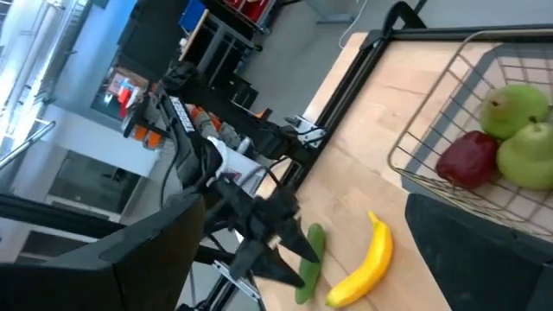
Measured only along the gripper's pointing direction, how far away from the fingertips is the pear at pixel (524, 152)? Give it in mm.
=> 211 millimetres
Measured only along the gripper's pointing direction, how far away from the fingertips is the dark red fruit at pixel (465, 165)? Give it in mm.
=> 259 millimetres
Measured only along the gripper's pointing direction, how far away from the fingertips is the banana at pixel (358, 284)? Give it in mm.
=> 271 millimetres
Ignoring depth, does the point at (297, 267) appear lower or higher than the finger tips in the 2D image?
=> lower
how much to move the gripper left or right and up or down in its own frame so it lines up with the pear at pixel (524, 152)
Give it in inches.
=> 11.0 inches to the right, 2.1 inches down
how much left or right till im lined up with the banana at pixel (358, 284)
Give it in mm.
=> 126 millimetres to the right
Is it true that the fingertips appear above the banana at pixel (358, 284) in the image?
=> yep
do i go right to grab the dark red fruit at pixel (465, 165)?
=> yep
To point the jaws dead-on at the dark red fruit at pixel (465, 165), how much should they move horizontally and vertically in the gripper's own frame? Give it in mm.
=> 248 millimetres to the right, 89 millimetres down
